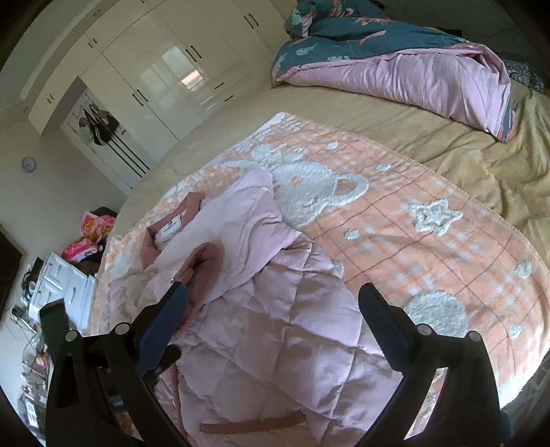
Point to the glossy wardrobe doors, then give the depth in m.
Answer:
(179, 79), 1.842 m

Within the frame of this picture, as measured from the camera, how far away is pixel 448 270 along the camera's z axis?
6.27 inches

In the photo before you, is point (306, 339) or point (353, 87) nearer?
point (306, 339)

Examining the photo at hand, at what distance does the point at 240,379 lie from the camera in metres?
0.19

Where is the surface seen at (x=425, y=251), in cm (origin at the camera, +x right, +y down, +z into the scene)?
(16.8, 2.8, 18.8)

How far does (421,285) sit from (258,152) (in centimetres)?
50.0

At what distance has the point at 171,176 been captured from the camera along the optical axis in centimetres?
92.3

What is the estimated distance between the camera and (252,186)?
35.0 centimetres

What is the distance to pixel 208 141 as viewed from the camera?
3.121 ft

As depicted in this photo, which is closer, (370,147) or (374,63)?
(370,147)

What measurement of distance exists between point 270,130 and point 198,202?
327mm

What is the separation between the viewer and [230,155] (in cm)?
64.3

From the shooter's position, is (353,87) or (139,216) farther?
(139,216)

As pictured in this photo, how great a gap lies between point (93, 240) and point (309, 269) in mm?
2329

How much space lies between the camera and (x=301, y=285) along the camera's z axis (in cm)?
22.1

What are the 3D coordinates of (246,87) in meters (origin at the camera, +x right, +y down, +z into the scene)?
(-0.332, -1.703, 2.175)

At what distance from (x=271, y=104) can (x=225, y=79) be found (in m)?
1.78

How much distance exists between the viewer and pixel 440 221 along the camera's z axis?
0.636ft
